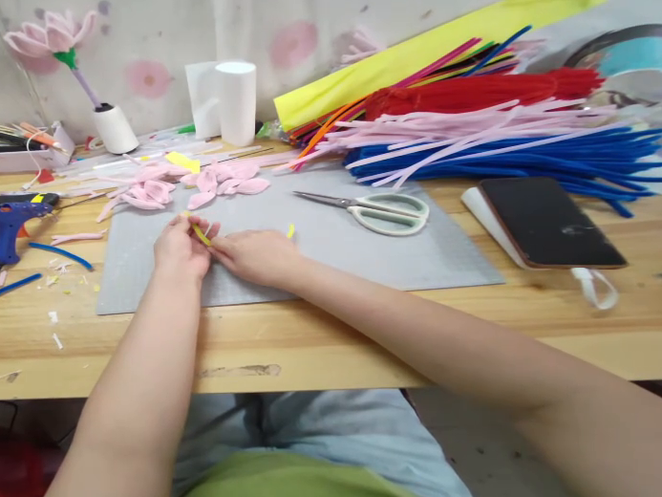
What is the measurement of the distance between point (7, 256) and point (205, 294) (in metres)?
0.288

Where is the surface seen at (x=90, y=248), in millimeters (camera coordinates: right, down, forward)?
(-316, 0, 332)

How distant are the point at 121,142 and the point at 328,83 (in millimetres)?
364

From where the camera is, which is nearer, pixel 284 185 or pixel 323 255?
pixel 323 255

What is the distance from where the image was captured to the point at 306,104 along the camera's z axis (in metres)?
0.537

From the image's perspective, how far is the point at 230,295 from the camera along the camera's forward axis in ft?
1.103

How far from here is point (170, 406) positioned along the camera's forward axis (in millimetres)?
214

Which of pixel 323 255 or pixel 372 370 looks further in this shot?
pixel 323 255

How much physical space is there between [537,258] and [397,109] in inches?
11.33

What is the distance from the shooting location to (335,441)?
359 millimetres

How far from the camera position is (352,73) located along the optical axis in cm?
54.7

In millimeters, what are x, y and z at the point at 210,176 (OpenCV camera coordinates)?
(-176, -152, 447)

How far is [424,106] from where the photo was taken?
49.8 cm

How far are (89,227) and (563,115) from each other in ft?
2.284

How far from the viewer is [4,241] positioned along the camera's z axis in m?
0.272

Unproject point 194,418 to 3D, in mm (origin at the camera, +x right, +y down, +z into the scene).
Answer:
(-156, 280, 339)

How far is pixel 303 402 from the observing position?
0.383 metres

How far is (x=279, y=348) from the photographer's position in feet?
1.031

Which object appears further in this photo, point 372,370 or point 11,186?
point 11,186

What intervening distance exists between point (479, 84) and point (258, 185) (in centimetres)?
32.8

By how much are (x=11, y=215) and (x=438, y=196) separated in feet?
1.908
